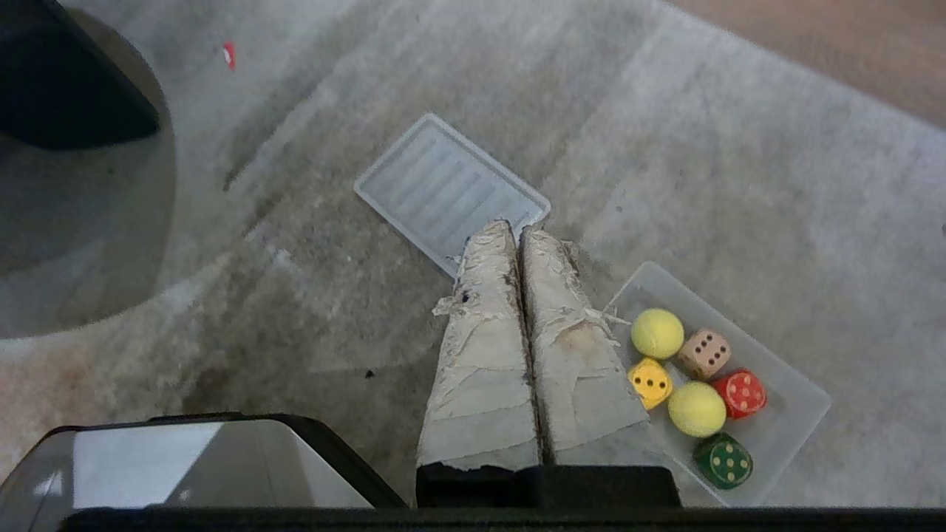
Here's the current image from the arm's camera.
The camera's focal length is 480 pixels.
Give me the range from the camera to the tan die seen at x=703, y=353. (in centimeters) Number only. 58.7
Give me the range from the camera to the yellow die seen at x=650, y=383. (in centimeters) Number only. 58.4
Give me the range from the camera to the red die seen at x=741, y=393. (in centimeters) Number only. 56.9
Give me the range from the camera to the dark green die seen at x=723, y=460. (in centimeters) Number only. 54.9
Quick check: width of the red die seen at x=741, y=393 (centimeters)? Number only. 5.1
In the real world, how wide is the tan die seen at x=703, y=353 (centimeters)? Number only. 5.0
